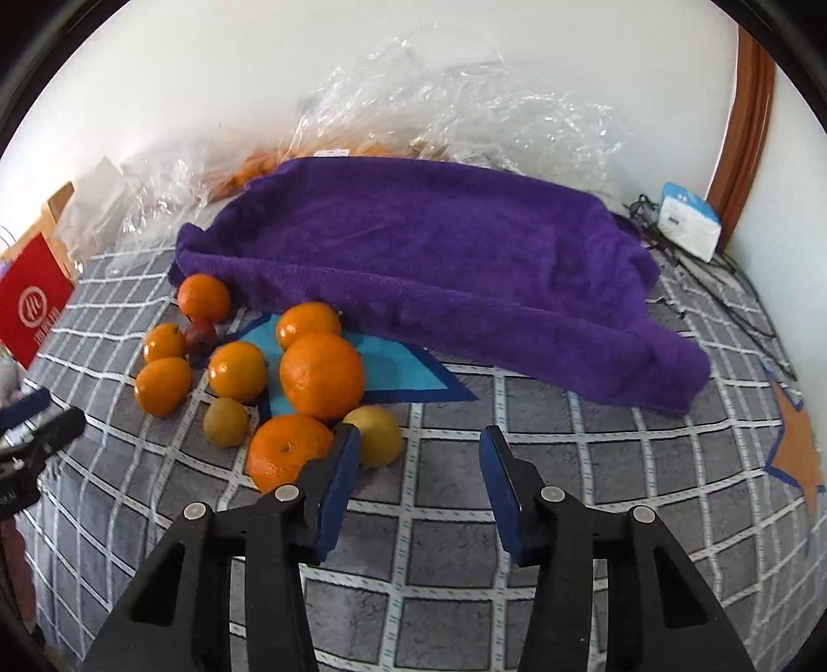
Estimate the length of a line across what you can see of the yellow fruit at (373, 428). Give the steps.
True size ≈ 2.8 cm
Edge pixels: (363, 406), (389, 464)
Apparent size = sqrt((389 - 363)^2 + (464 - 406)^2) = 64 px
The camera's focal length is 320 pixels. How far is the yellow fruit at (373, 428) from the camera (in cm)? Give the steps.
Distance = focal length * true size / apparent size = 320 * 2.8 / 64 = 14.0 cm
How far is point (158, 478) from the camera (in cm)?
11.6
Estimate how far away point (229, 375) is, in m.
0.139
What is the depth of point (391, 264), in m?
0.222
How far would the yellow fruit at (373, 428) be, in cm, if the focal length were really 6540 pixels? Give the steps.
Distance = focal length * true size / apparent size = 6540 * 2.8 / 64 = 286.1 cm
